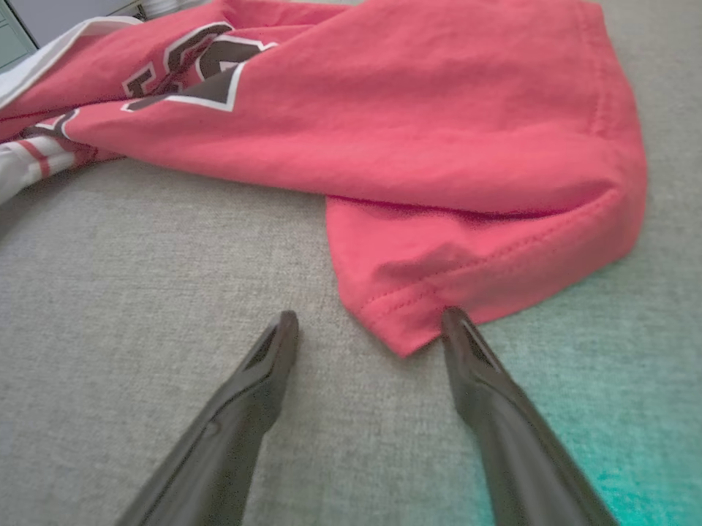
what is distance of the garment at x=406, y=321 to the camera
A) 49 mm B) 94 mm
B
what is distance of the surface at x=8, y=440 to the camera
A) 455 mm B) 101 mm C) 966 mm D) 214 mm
B
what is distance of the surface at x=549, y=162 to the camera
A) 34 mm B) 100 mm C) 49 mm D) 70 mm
B
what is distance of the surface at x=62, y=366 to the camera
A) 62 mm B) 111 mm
B
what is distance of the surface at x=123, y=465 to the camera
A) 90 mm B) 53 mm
A
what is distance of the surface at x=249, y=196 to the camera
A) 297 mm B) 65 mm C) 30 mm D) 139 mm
D
